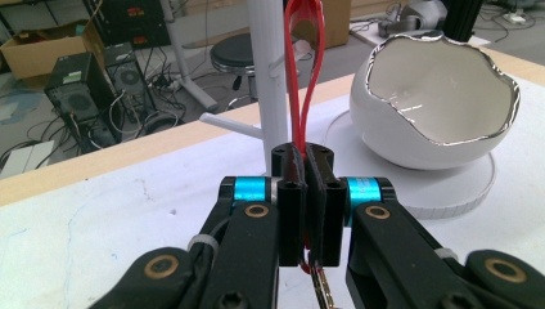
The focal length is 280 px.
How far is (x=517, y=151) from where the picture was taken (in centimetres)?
29.8

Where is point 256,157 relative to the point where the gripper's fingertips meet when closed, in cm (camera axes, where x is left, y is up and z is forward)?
(2.8, 0.4, 20.2)

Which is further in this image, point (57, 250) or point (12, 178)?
point (12, 178)

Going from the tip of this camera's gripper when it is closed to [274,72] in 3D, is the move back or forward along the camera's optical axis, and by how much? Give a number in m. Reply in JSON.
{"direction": "forward", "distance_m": 0.053}

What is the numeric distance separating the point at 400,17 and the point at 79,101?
2137 millimetres

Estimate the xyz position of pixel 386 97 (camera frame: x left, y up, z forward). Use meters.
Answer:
(-0.119, 0.060, 0.293)

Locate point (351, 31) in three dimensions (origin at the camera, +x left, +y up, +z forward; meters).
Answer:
(-0.660, 1.027, 2.327)

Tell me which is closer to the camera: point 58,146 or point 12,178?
point 12,178

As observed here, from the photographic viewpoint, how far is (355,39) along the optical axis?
7.467 feet

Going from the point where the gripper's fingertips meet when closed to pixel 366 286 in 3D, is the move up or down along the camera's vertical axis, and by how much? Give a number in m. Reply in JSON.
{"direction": "down", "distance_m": 0.027}

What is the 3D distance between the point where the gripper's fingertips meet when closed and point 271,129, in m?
0.09

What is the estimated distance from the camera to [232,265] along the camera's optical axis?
54mm

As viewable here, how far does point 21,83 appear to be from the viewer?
6.745 ft

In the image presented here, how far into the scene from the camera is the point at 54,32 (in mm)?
2008

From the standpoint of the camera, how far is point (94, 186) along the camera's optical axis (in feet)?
0.98

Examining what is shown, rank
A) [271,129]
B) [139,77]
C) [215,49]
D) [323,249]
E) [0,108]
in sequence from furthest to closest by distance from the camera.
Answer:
[0,108] > [139,77] > [215,49] > [271,129] > [323,249]

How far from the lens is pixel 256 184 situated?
8.6 centimetres

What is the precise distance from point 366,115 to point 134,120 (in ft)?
5.14

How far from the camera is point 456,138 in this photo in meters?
0.27

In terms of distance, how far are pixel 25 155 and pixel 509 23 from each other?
11.298ft

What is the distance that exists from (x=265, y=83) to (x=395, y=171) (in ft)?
0.54

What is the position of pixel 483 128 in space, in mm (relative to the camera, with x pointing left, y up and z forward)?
(-187, 23, 245)

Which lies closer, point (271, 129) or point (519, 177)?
point (271, 129)

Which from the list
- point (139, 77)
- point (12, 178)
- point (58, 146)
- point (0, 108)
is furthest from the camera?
point (0, 108)

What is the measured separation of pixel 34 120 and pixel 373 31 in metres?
2.50

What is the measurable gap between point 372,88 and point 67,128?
146.8cm

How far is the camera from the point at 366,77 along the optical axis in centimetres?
24.1
